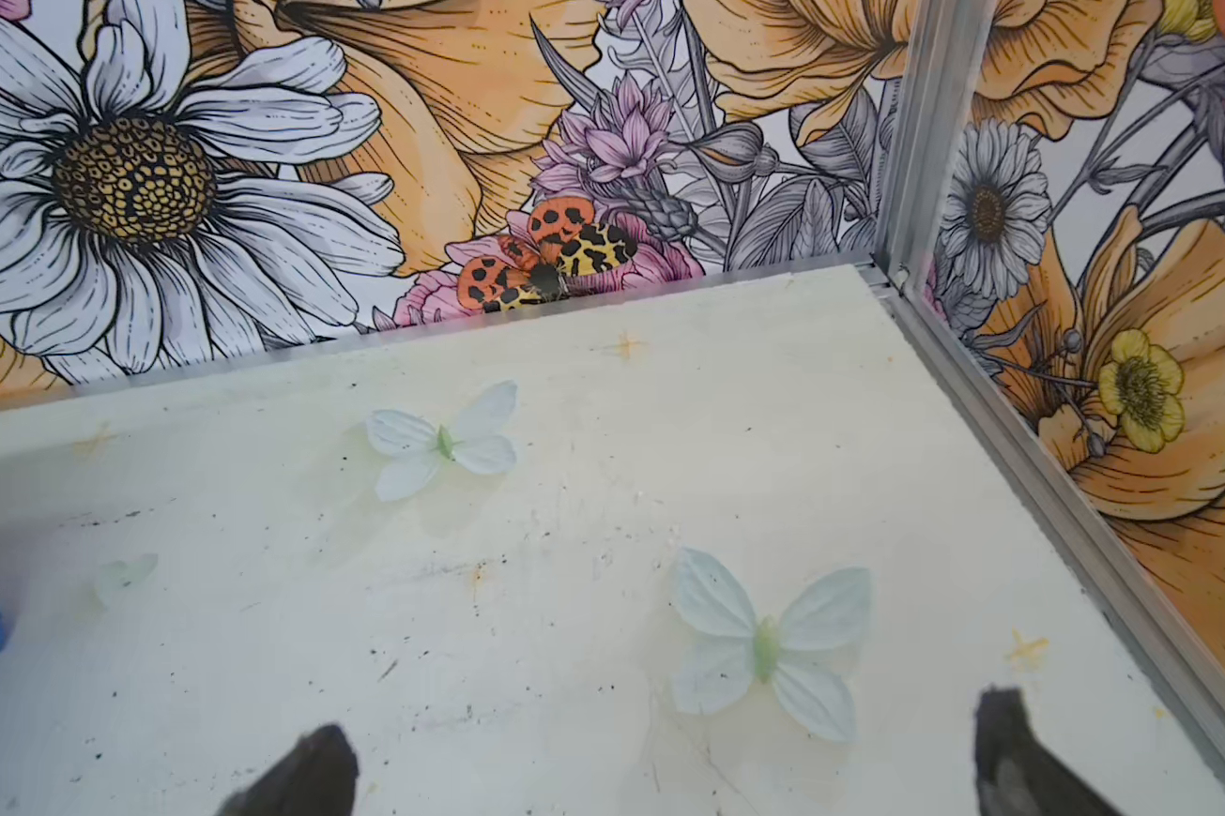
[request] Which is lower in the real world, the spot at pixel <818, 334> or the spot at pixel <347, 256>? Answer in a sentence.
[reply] It's the spot at pixel <818, 334>.
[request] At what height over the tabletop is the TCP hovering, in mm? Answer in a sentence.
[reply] I'd estimate 202 mm.
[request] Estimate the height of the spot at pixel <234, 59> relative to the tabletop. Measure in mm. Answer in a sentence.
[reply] Its height is 189 mm.
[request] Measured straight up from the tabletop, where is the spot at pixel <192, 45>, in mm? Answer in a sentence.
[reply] It's 199 mm up.
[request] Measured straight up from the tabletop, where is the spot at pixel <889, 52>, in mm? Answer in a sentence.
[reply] Its height is 142 mm.
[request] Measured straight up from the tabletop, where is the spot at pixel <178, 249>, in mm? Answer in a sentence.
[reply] Its height is 78 mm.
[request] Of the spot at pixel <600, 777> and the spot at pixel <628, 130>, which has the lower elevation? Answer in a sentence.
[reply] It's the spot at pixel <600, 777>.
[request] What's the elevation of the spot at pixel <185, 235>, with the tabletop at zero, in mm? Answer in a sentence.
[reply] Its height is 87 mm.
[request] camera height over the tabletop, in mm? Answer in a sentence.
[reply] It's 303 mm up.
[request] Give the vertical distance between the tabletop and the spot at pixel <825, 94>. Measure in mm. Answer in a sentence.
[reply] It's 119 mm up.
